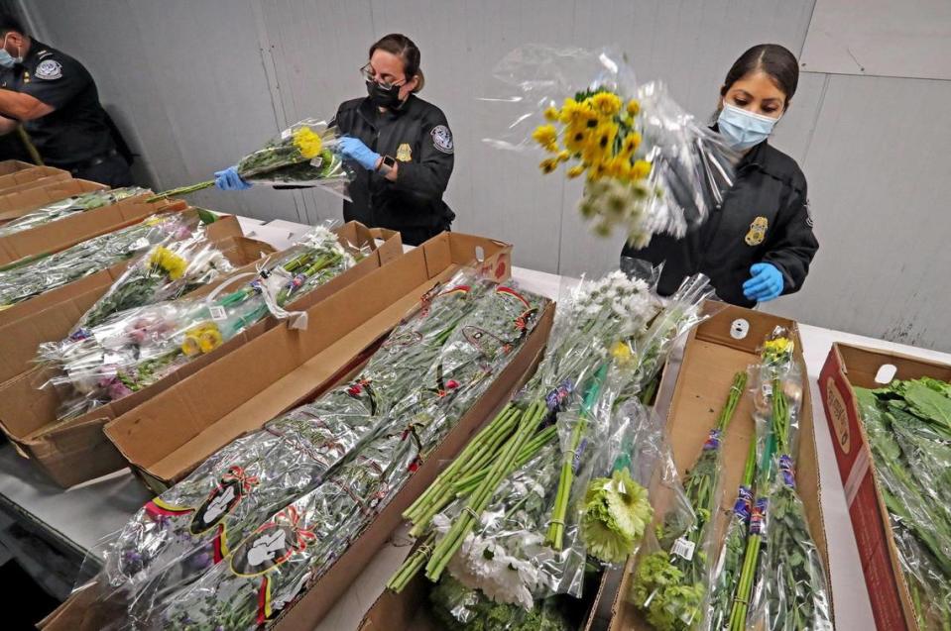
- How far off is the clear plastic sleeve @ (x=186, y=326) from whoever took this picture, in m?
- Approximately 1.140 m
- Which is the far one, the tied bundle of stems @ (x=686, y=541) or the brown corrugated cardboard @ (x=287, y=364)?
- The brown corrugated cardboard
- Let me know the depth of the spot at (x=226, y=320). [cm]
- Approximately 116.1 cm
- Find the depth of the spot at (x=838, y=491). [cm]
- Approximately 94.7 cm
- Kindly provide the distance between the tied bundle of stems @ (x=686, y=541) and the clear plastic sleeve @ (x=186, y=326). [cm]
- Approximately 99.3 cm
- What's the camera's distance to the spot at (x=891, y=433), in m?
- Approximately 0.975 m
